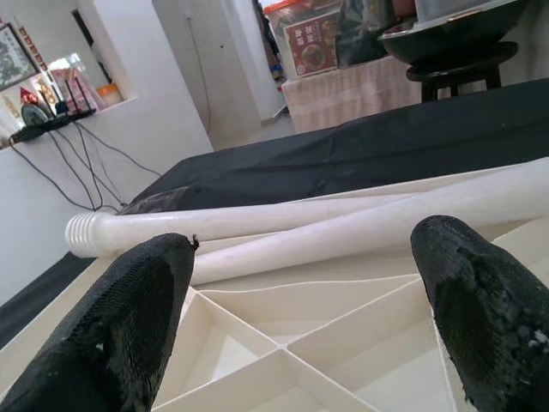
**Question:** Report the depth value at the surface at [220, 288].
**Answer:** Around 27.6 centimeters

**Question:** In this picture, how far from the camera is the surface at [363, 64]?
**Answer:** Around 120.6 centimeters

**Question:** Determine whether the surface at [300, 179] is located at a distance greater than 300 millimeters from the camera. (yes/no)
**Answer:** Yes

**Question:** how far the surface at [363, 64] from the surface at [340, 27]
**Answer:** Around 14.5 centimeters

